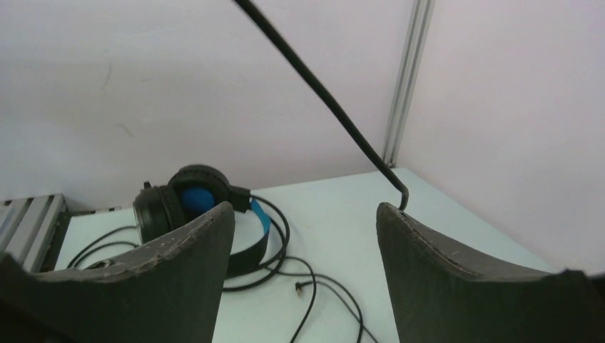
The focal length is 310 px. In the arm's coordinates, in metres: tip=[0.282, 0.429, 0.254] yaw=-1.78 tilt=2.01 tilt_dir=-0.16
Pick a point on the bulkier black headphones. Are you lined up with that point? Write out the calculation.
Bulkier black headphones: at (170, 204)
Going straight down, the gripper lands: below the image
Offset right in the image ≈ -0.166 m
Offset up in the image ≈ 0.218 m
Image right, in the arm's axes = (cos(yaw), sin(yaw)) = (cos(-1.78), sin(-1.78)) = (-0.208, -0.978)
Image up, in the arm's axes = (-sin(yaw), cos(yaw)) = (0.978, -0.208)
Move = offset right × image right + offset up × image up = -0.166 × (-0.208, -0.978) + 0.218 × (0.978, -0.208) = (0.248, 0.117) m
Goal = tip + move = (0.282, 0.429) + (0.248, 0.117) = (0.530, 0.546) m
Length of the move = √(0.248² + 0.117²) = 0.274 m
Lined up (within 0.02 m)? 0.274 ≥ 0.02, so no
